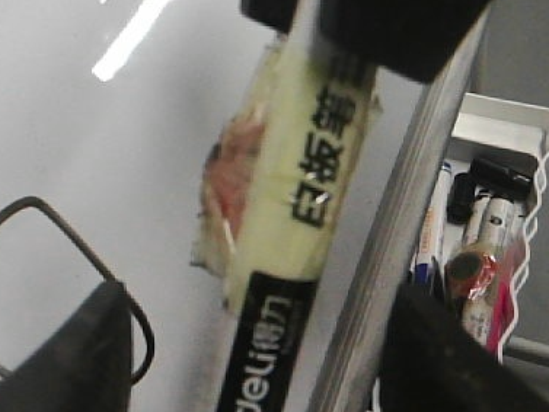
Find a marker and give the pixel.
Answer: (265,363)
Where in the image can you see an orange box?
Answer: orange box not visible
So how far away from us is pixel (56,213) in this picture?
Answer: about 18.5 centimetres
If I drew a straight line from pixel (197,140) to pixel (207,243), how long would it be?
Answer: about 9.1 centimetres
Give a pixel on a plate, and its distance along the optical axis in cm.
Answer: not in the image
